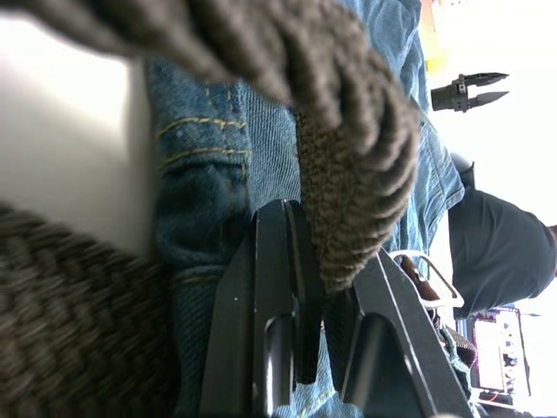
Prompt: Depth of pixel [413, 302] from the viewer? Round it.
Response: 6 centimeters

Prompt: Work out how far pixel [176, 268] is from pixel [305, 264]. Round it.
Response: 3 centimeters

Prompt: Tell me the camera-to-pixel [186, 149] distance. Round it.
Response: 8 centimeters

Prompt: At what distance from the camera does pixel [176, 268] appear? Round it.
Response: 8 centimeters

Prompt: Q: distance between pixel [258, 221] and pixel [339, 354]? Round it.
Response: 3 centimeters

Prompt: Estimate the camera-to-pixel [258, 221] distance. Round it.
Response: 8 centimeters

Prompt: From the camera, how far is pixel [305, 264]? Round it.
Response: 6 centimeters

